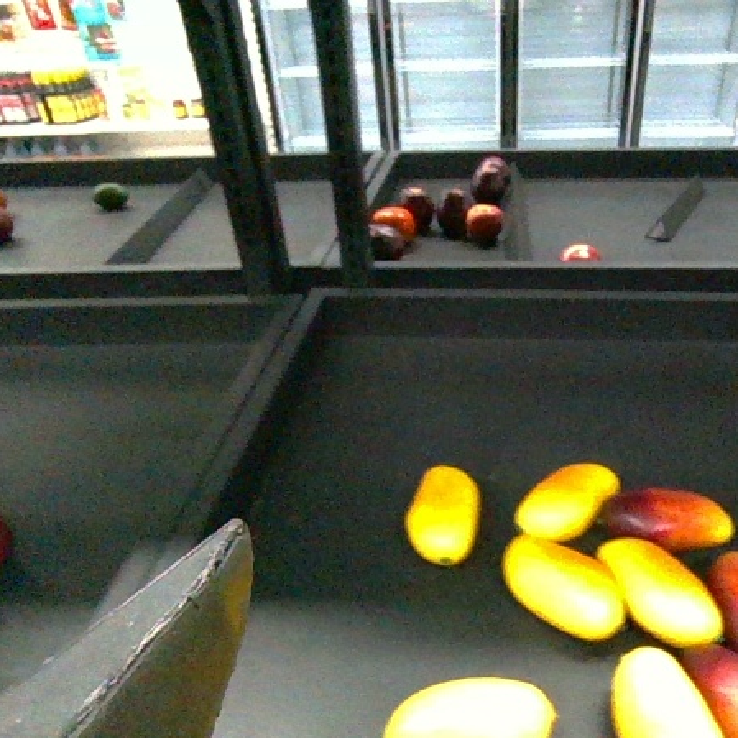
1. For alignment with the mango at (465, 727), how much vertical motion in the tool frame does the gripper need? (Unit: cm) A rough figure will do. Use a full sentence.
From the hand camera's perspective, the mango at (465, 727) is offset from the gripper centerline by 34 cm down.
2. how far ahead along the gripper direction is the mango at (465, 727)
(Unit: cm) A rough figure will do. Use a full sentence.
The gripper's remaining advance to be level with the mango at (465, 727) is 19 cm.
